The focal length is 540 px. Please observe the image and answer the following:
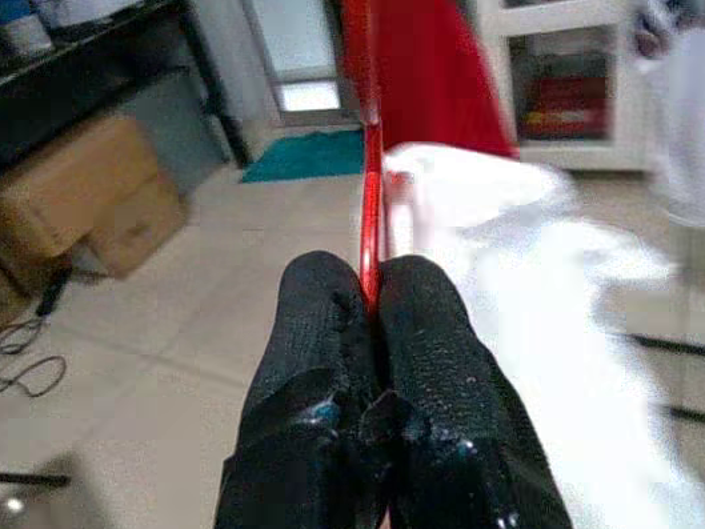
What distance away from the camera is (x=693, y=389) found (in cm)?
92.0

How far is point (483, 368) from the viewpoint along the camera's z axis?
67mm

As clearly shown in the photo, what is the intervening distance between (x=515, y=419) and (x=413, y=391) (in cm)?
1.2

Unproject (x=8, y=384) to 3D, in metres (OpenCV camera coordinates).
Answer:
(-0.889, 0.310, 1.365)

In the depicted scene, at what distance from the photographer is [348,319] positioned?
75mm

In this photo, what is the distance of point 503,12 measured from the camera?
1171 mm

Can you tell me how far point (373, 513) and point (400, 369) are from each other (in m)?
0.017

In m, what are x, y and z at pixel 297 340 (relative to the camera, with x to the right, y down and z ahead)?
(-0.007, 0.010, 0.070)

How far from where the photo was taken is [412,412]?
6.2 cm

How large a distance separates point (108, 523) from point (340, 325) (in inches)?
43.43

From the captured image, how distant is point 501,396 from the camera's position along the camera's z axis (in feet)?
0.210

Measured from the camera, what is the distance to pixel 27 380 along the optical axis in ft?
4.448

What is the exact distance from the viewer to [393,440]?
62 millimetres

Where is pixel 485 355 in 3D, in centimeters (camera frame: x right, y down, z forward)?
(1.7, 1.1, 7.0)

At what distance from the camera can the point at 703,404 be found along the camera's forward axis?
2.956 ft
